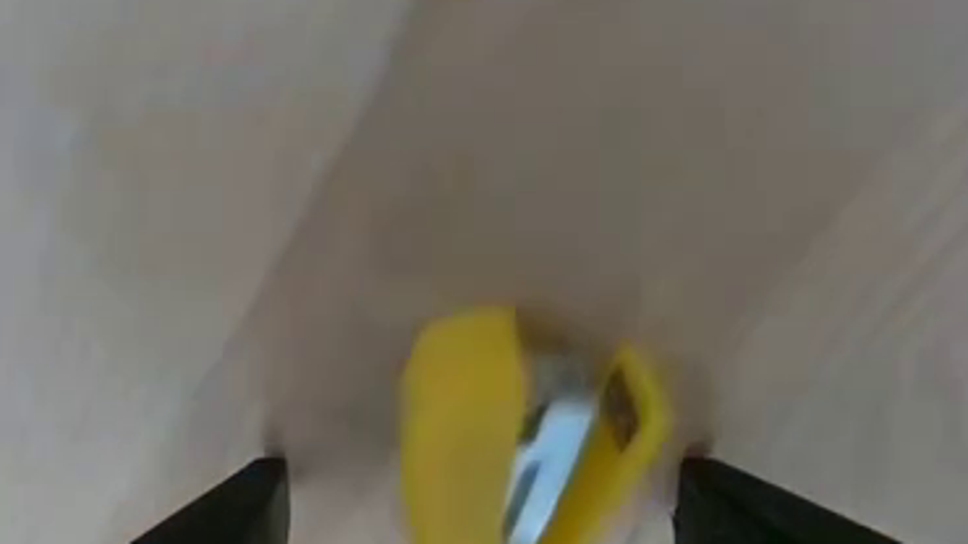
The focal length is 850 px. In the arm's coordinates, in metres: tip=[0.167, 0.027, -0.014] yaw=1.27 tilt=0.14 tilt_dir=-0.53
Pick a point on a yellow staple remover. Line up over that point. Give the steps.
Yellow staple remover: pixel (519, 472)
Where the gripper would land: (474, 484)
Offset right in the image ≈ 0.004 m
Offset up in the image ≈ 0.010 m
Image right, in the arm's axes = (cos(yaw), sin(yaw)) = (cos(1.27), sin(1.27)) = (0.296, 0.955)
Image up, in the arm's axes = (-sin(yaw), cos(yaw)) = (-0.955, 0.296)
Move = offset right × image right + offset up × image up = 0.004 × (0.296, 0.955) + 0.010 × (-0.955, 0.296) = (-0.008, 0.007) m
Target = tip + move = (0.167, 0.027) + (-0.008, 0.007) = (0.159, 0.034) m
Length of the move = √((-0.008)² + 0.007²) = 0.011 m
Lined up before moving (within 0.02 m)? 0.011 < 0.02, so yes
